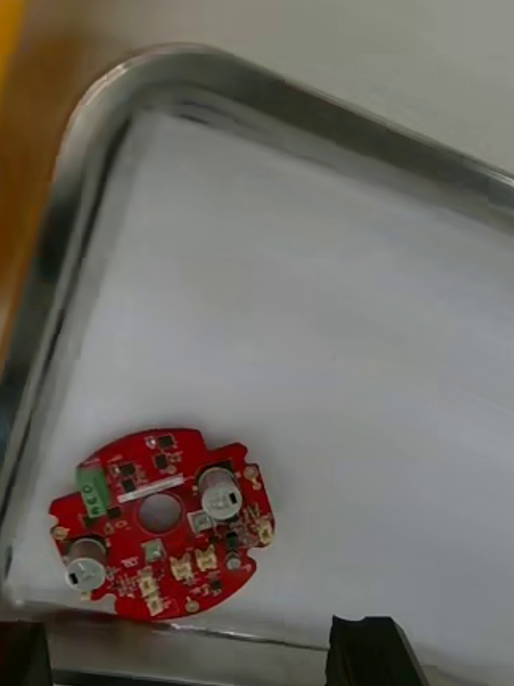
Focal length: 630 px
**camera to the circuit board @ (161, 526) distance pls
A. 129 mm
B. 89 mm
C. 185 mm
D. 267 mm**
D

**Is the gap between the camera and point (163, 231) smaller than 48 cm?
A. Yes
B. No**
A

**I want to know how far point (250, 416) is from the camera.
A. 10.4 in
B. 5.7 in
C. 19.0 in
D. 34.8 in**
A

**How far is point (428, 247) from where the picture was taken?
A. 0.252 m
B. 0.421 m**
A

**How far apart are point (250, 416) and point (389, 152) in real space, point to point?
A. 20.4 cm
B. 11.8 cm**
B

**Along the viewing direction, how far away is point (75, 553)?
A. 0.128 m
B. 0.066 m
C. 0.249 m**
C

